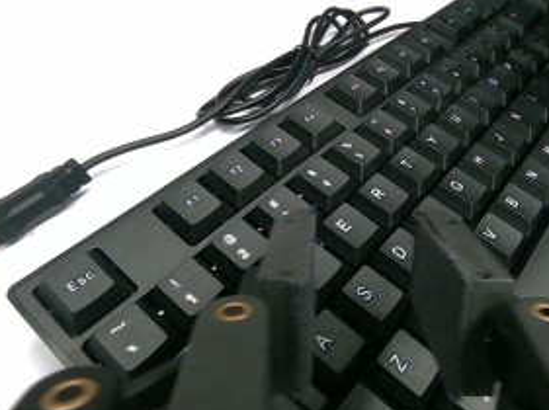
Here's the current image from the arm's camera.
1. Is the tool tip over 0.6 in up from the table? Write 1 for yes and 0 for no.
1
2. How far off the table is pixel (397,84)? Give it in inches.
0.7 in
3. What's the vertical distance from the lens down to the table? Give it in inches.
4.9 in
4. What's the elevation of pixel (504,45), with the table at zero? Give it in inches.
0.7 in
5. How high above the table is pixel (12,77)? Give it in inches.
0.0 in
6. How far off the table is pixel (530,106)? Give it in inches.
0.7 in
